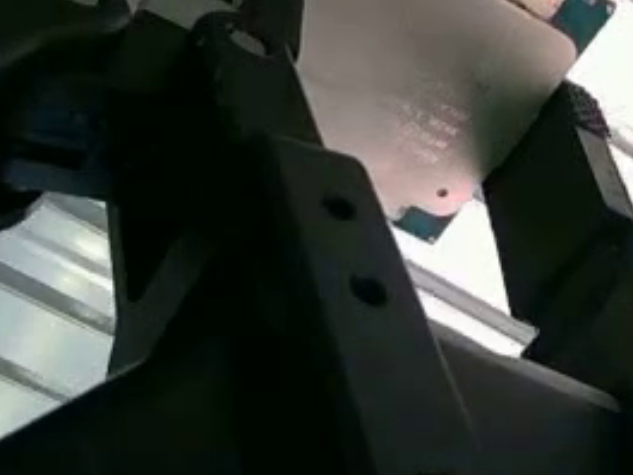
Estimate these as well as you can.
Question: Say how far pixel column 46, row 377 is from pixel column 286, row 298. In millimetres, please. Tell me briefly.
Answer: 299 millimetres or so.

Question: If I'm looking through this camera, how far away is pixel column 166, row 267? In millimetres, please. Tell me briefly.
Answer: The camera is 102 millimetres from pixel column 166, row 267.

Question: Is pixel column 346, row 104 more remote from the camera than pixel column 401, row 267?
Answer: Yes

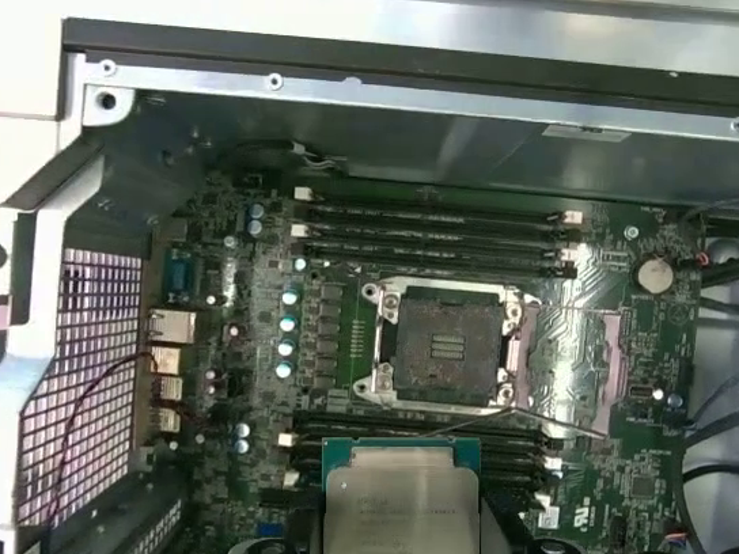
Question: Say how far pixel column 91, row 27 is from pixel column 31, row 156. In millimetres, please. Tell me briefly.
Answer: 42 millimetres or so.

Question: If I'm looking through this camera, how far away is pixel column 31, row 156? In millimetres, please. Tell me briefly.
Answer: The camera is 163 millimetres from pixel column 31, row 156.

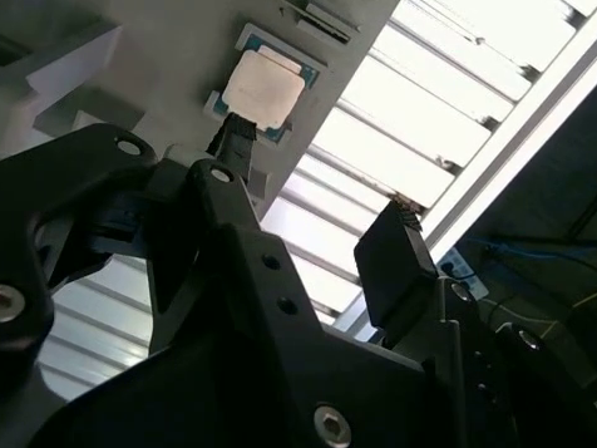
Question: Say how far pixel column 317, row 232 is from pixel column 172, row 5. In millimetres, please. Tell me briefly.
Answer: 191 millimetres or so.

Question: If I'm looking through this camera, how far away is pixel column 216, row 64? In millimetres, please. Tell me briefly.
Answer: The camera is 313 millimetres from pixel column 216, row 64.

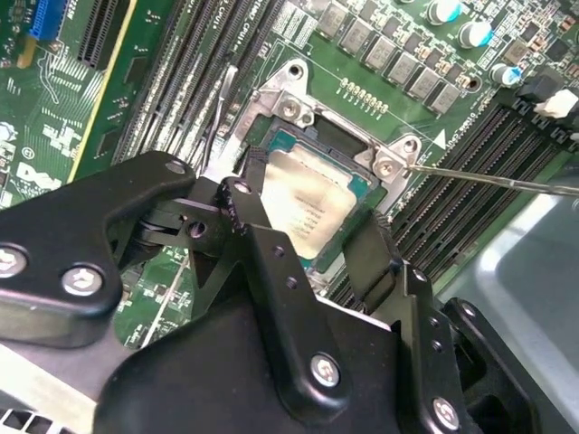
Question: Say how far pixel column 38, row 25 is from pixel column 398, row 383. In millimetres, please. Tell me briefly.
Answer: 159 millimetres or so.

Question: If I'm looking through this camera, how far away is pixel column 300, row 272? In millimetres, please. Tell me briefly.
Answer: The camera is 86 millimetres from pixel column 300, row 272.

